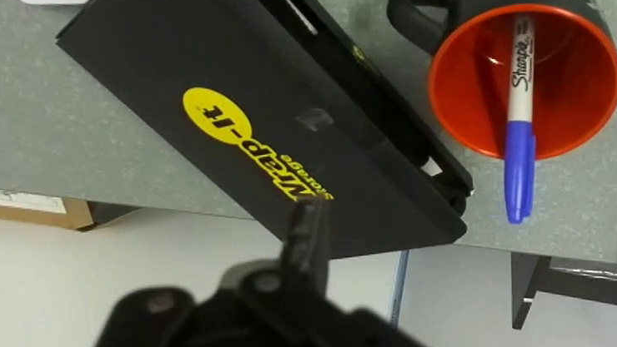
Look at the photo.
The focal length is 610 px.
distance camera to the marker at [520, 151] = 29.6cm
pixel [147, 197] camera depth = 54.4cm
lens-to-pixel [550, 138] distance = 30.6cm
pixel [546, 7] camera range = 25.2cm
pixel [341, 284] distance from lens = 84.5cm
real distance pixel [147, 197] to the marker at [520, 151] = 34.7cm
closer to camera (pixel [616, 199] vs pixel [101, 257]) = pixel [616, 199]
